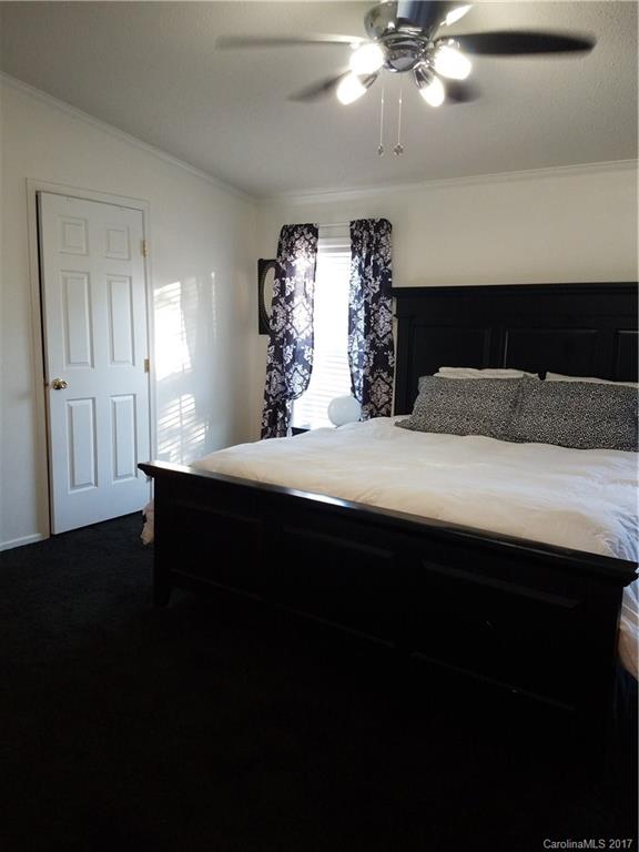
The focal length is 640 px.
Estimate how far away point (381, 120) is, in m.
2.297
